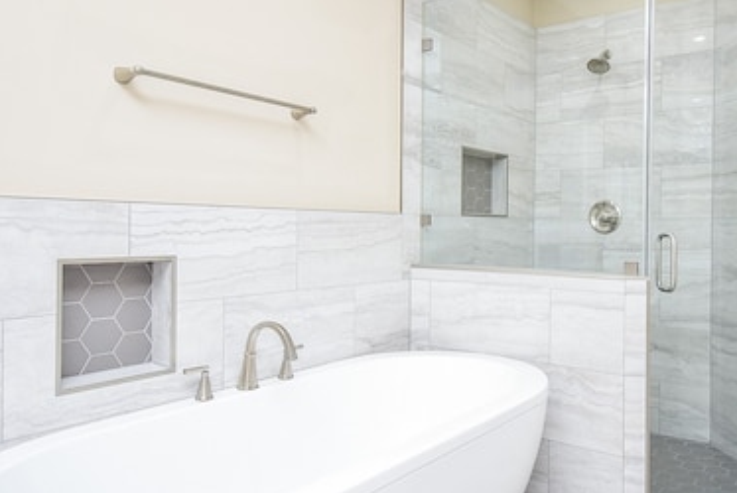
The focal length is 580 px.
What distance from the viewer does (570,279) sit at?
6.92ft

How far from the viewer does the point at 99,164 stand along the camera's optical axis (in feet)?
5.80

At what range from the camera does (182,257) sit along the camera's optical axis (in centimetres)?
192

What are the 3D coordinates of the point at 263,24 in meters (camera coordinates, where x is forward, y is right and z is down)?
(2.15, -0.35, -0.77)

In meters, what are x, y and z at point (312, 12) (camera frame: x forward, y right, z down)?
(2.31, -0.20, -0.89)

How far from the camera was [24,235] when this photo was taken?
1.63 metres

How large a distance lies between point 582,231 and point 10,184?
76.3 inches

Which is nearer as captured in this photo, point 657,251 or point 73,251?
point 73,251

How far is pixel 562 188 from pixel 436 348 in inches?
36.2

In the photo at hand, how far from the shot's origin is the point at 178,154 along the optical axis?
1935 millimetres

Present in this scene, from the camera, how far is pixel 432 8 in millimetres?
2742

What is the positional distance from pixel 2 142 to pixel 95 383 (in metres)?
0.67

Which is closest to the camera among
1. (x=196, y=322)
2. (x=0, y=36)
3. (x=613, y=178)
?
(x=0, y=36)

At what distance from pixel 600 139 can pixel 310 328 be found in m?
1.46

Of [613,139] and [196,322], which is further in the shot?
[613,139]

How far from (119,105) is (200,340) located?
73 cm

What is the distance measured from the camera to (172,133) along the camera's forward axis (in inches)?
75.6

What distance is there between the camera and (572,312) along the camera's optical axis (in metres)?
2.10

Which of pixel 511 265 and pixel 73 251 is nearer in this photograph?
pixel 73 251

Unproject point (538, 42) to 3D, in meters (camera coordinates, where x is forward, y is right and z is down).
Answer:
(2.68, 0.82, -0.97)

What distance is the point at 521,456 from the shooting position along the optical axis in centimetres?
168

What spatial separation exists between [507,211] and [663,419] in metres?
1.14

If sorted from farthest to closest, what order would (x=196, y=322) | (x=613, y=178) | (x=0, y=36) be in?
(x=613, y=178)
(x=196, y=322)
(x=0, y=36)
